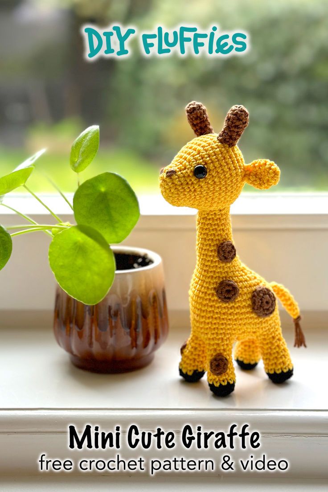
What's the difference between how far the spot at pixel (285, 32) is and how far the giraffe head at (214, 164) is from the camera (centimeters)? Roughly 13.6 cm farther from the camera.
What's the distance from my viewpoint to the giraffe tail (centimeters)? 51.7 cm or so.
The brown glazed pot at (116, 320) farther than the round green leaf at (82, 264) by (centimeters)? Close to 6.9 cm.
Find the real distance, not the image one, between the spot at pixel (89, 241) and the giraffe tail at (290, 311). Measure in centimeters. That's roughly 14.9 cm.
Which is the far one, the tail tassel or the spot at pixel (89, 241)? It would be the tail tassel.
